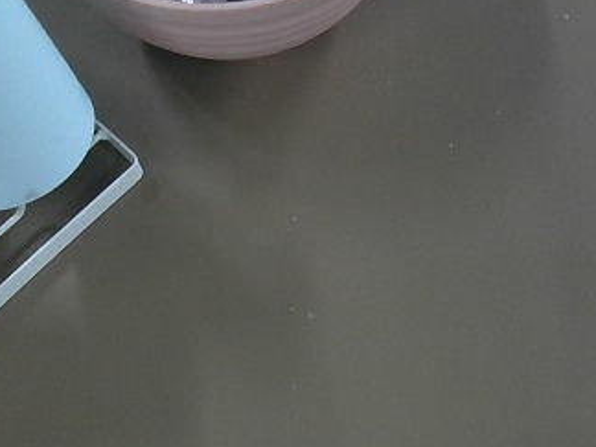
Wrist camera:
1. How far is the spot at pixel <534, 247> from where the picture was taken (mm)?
428mm
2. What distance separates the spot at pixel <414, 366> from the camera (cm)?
40.5cm
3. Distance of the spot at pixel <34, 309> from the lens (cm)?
42.3cm
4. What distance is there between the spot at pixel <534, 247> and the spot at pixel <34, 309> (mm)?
250mm
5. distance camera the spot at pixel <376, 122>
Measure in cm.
45.9cm
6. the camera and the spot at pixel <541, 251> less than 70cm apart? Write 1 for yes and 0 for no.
1
